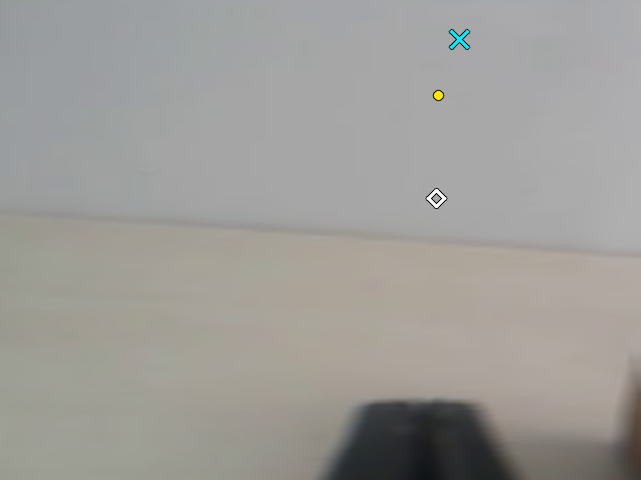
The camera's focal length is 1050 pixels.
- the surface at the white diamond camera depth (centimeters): 71.1
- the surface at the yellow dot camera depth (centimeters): 67.6
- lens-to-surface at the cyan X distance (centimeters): 65.8
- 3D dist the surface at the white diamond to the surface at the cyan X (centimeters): 11.2
